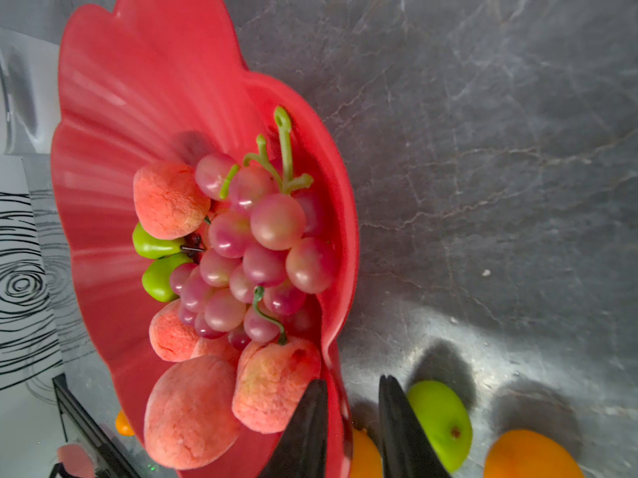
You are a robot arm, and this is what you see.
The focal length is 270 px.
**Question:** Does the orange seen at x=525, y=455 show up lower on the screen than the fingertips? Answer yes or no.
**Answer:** Yes.

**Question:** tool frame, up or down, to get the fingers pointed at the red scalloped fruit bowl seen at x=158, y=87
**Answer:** It's up.

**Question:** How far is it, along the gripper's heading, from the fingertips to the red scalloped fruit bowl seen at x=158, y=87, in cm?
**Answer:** I'd say 10.2 cm.

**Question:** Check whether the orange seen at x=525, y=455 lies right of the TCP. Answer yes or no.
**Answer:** Yes

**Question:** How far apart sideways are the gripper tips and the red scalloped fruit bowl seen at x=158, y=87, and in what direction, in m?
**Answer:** Close to 0.102 m left.

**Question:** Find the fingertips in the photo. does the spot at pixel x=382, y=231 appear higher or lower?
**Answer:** The spot at pixel x=382, y=231 is higher in the photo.

